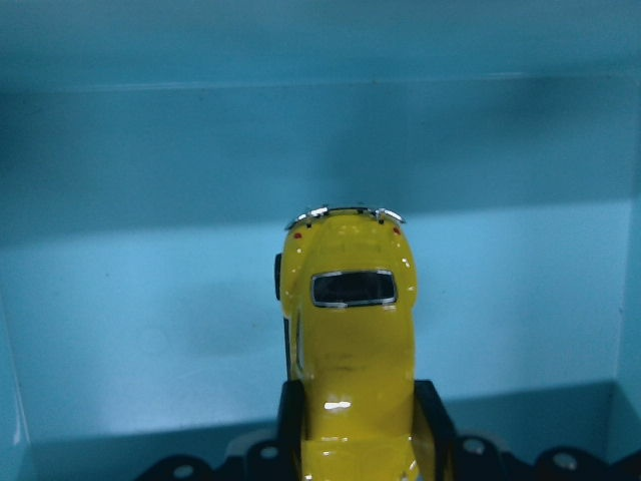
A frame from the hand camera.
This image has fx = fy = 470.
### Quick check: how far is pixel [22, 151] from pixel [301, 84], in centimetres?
12.0 centimetres

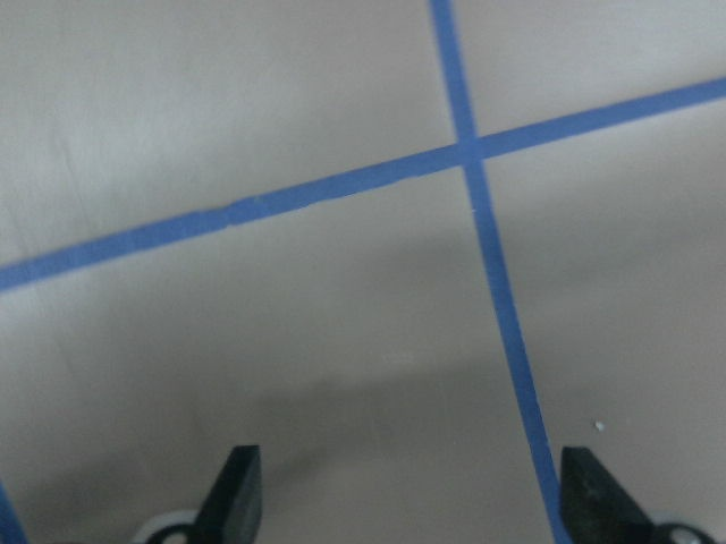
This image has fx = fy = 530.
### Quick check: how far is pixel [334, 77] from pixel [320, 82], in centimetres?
0.7 centimetres

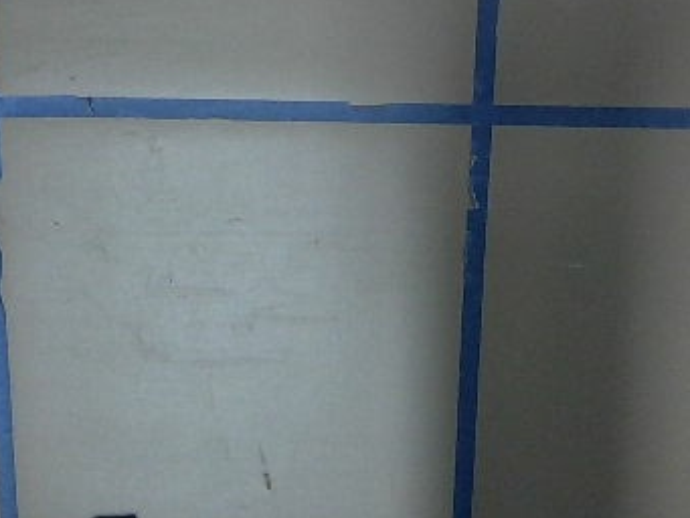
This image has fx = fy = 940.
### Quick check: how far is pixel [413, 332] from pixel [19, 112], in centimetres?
22.4 centimetres

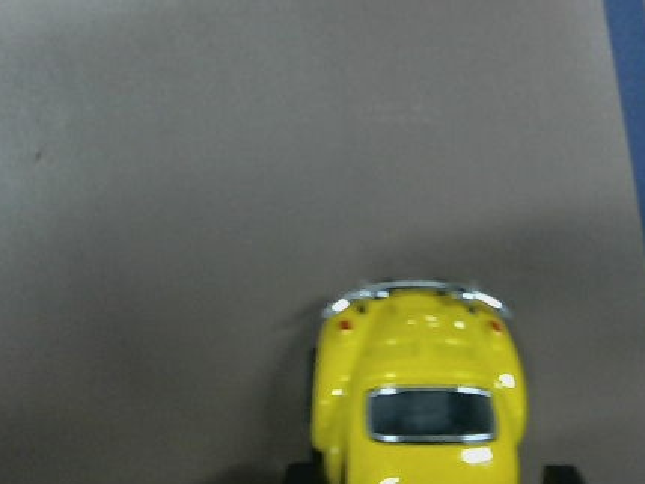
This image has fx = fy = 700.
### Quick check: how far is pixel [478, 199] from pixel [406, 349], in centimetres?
5.2 centimetres

